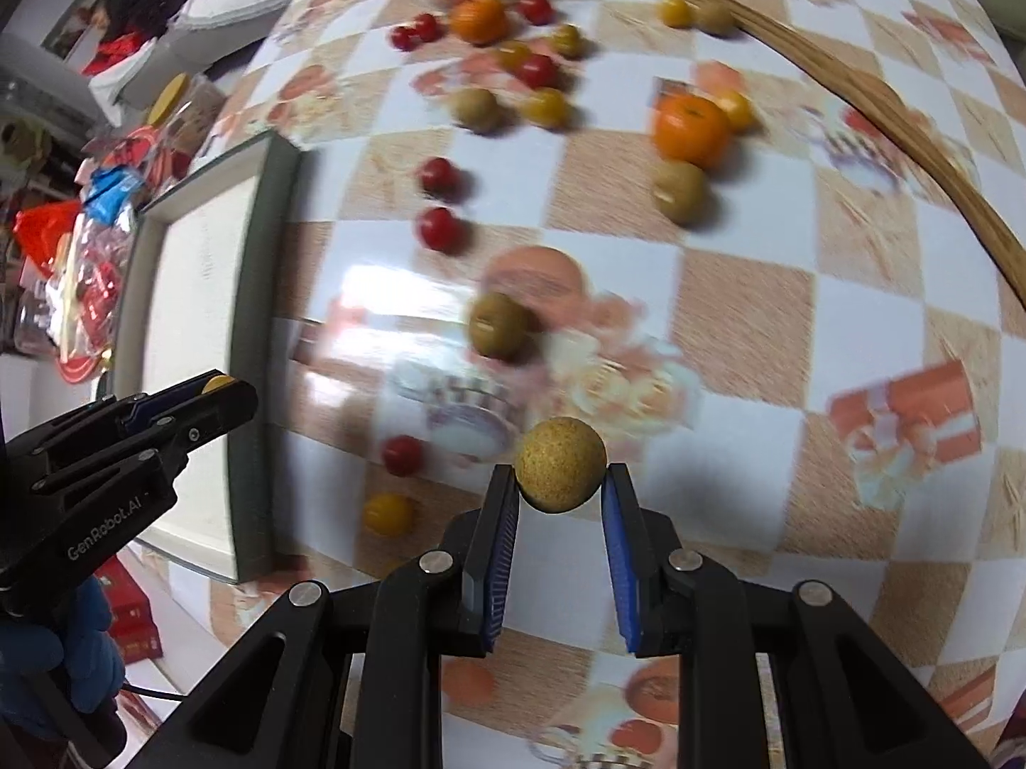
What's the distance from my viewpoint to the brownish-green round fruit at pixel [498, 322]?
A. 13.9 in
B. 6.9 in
B.
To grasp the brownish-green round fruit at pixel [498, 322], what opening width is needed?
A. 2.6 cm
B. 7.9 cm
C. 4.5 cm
A.
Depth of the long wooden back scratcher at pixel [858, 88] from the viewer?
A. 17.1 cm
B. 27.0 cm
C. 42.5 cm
A.
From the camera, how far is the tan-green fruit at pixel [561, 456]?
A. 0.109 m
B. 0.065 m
A.
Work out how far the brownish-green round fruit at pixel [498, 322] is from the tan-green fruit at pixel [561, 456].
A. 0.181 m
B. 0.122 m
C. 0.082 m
C.
